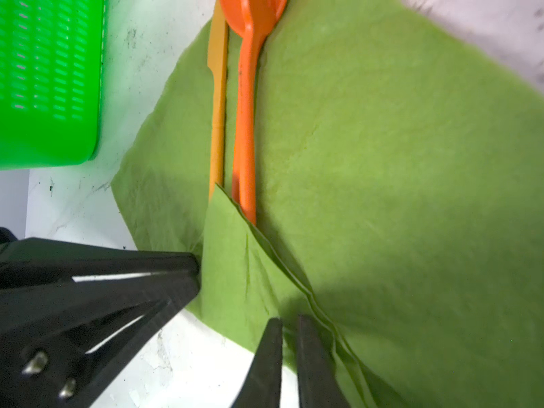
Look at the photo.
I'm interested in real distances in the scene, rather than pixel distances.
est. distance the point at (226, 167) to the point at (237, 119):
3 cm
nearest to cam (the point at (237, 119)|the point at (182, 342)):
the point at (237, 119)
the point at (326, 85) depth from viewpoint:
9 cm
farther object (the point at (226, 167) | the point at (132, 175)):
the point at (132, 175)
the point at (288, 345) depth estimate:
10 cm
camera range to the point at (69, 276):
12 cm
